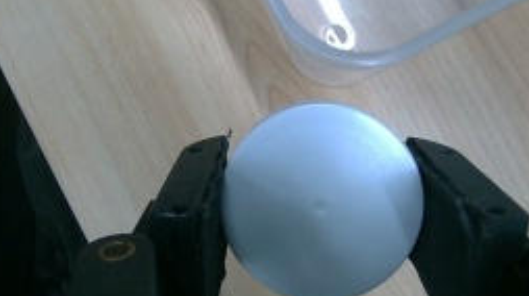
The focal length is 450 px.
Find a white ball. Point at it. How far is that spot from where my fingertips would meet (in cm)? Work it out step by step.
Where the fingertips would meet: pixel (312, 169), depth: about 11.2 cm
White ball: pixel (323, 194), depth: about 8.2 cm
Forward = object depth - fingertip depth = 8.2 - 11.2 = -3.0 cm
Right of the fingertips: about 0.0 cm
Down from the fingertips: about 0.3 cm
Total distance = sqrt(forward^2 + right^2 + down^2) = sqrt((-3.0)^2 + 0.0^2 + 0.3^2) = 3.0 cm
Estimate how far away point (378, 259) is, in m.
0.082
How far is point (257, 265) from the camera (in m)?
0.083
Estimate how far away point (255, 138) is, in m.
0.086
